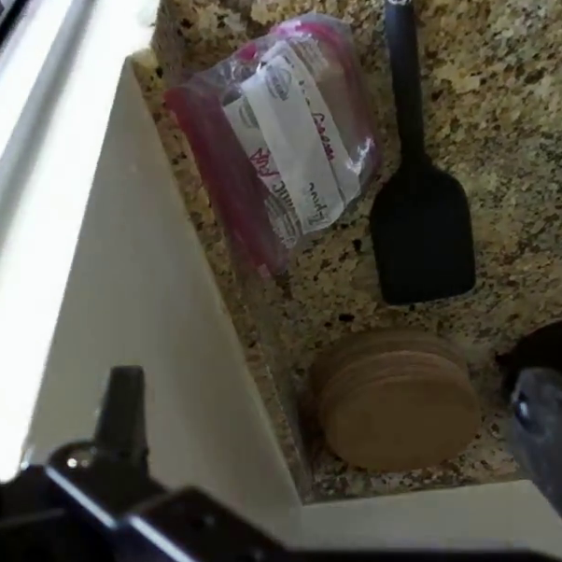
If this image were projected onto a see-through screen, is the handle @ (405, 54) on the left or right for viewers on the projector's side?
A) right B) left
A) right

Splitting the image down the middle, would the left piece hold less or more of the handle than the right piece?
A) more B) less
B) less

